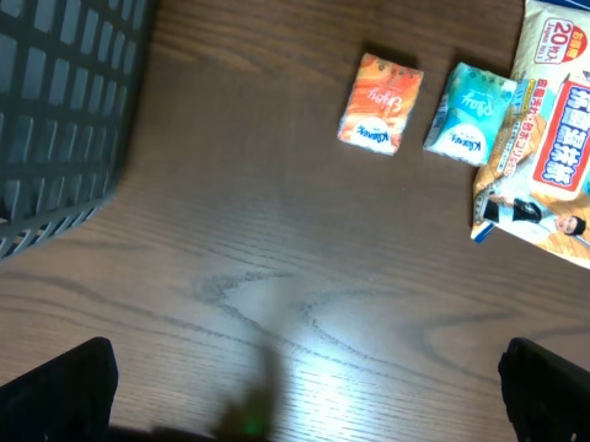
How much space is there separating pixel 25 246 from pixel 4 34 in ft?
0.44

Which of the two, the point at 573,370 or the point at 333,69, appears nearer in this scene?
the point at 573,370

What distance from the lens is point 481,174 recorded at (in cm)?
34.0

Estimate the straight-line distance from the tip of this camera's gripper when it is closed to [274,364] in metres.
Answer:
0.33

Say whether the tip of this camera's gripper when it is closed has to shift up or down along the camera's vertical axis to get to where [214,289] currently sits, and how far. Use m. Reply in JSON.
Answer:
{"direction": "down", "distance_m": 0.033}

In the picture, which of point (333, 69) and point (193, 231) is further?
point (193, 231)

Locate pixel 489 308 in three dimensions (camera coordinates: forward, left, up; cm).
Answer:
(37.7, -18.7, -8.5)

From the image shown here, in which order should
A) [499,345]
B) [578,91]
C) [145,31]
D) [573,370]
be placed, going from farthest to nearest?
[499,345]
[145,31]
[578,91]
[573,370]

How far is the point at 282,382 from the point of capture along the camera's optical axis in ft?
1.32

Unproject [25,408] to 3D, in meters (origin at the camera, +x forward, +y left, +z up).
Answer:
(0.070, 0.047, -0.033)

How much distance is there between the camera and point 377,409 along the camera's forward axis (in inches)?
15.67

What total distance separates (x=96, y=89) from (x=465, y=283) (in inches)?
13.77

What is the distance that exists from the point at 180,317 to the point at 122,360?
0.08m

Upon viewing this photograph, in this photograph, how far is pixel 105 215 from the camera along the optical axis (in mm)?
394

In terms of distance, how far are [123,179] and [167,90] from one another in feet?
0.31

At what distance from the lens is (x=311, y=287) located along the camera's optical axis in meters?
0.39

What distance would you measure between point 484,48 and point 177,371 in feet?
1.40

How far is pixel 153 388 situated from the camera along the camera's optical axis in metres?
0.41

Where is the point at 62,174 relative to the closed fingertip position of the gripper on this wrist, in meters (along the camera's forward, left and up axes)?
(0.171, 0.156, 0.064)

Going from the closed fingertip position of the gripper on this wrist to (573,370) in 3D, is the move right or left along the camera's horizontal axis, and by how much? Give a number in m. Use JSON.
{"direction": "right", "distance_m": 0.051}

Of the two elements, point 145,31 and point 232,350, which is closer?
point 145,31

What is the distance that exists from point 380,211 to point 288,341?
15.7 cm

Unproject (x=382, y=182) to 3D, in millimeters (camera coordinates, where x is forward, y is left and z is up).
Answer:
(370, -82, 36)

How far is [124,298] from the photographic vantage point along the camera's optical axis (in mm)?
404

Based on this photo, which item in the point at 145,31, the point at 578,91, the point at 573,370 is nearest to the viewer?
the point at 573,370

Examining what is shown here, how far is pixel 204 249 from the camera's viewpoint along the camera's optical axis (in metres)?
0.39

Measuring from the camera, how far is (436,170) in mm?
364
